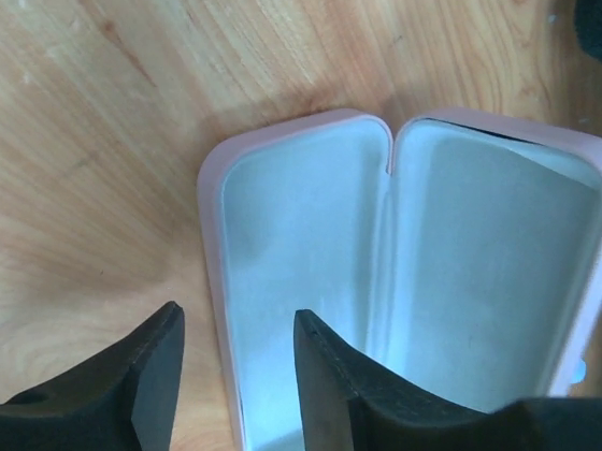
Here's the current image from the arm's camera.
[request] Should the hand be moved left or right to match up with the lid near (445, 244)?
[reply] Right, that's it.
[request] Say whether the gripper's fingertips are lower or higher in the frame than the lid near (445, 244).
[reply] The gripper's fingertips are lower in the frame.
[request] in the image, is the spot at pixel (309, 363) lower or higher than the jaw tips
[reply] The spot at pixel (309, 363) is lower in the image.
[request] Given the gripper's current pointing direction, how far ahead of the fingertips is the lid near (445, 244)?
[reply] 0.9 inches forward.
